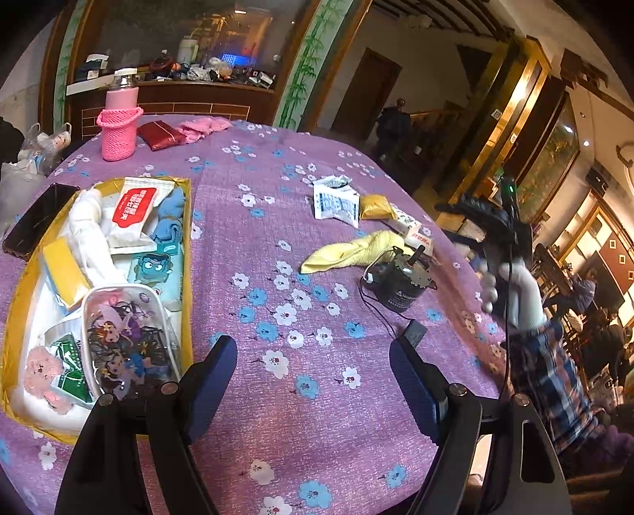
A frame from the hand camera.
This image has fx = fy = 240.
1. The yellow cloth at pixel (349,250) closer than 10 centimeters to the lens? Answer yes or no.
no
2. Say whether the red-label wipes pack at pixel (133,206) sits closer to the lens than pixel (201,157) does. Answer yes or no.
yes
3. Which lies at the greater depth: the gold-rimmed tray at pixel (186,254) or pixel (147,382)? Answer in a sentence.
The gold-rimmed tray at pixel (186,254) is further.
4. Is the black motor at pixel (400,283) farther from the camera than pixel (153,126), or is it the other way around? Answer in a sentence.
The more distant is pixel (153,126).
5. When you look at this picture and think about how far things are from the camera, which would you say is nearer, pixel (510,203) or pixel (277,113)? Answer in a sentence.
Pixel (510,203) is the nearer one.
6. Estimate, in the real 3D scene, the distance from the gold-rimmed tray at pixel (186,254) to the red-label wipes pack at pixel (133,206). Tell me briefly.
About 10.3 centimeters apart.
